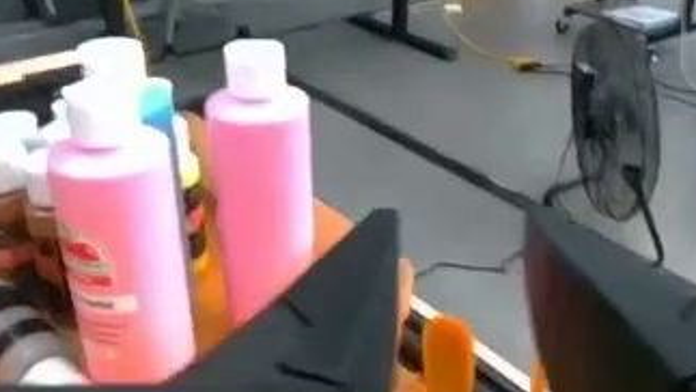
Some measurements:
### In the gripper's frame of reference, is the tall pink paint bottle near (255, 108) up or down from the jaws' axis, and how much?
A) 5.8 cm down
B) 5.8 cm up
A) 5.8 cm down

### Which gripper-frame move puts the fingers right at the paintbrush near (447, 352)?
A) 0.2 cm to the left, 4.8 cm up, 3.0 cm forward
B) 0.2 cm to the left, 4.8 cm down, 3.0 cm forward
B) 0.2 cm to the left, 4.8 cm down, 3.0 cm forward

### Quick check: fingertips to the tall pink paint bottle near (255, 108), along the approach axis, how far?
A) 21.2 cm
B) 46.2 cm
A) 21.2 cm

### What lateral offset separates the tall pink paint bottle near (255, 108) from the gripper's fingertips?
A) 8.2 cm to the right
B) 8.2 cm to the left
B) 8.2 cm to the left

